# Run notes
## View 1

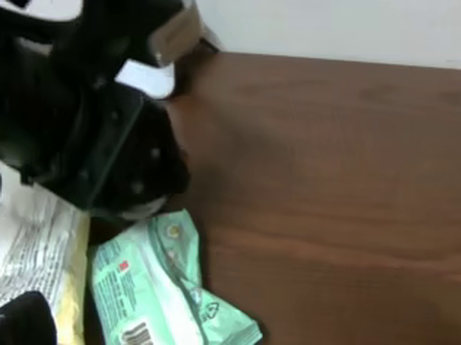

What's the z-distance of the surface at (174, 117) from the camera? About 478 mm.
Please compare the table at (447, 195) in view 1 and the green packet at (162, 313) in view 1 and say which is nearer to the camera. the green packet
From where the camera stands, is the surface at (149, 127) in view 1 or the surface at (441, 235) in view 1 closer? The surface at (149, 127) in view 1, it seems.
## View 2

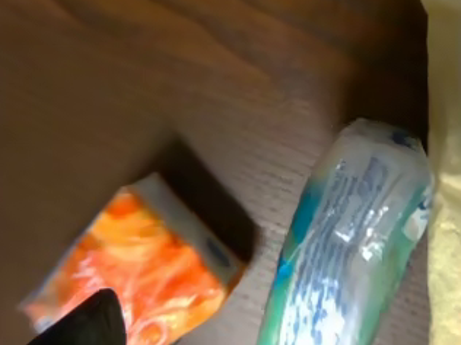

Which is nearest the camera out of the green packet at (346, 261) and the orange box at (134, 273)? Pretty sure it's the green packet.
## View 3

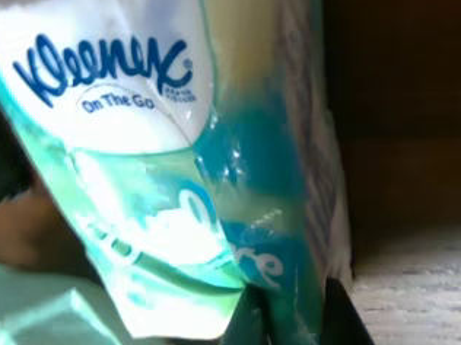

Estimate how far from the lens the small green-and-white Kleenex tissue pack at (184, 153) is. About 77 mm from the camera.
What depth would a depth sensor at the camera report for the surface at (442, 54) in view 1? Roughly 536 mm from the viewpoint.
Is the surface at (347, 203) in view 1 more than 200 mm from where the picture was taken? Yes
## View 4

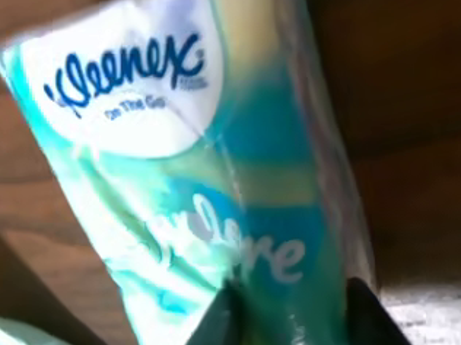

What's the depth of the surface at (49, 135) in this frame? Approximately 88 mm.
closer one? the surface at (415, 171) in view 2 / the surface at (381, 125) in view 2 Looks like the surface at (415, 171) in view 2.
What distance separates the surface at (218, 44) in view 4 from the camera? I'd estimate 67 mm.
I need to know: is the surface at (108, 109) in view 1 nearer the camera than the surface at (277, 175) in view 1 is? Yes
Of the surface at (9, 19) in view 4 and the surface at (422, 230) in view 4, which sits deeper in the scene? That's the surface at (9, 19) in view 4.
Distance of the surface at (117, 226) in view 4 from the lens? The surface at (117, 226) in view 4 sits about 89 mm away.
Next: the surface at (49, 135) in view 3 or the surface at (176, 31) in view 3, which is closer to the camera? Pretty sure it's the surface at (176, 31) in view 3.
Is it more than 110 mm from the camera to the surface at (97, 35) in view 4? No
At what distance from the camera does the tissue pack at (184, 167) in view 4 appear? It's roughly 77 mm from the lens.
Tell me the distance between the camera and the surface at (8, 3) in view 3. It's about 78 mm away.
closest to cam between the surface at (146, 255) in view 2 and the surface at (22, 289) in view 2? The surface at (146, 255) in view 2 is the nearer one.
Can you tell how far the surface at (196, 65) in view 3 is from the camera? Maybe 68 mm.
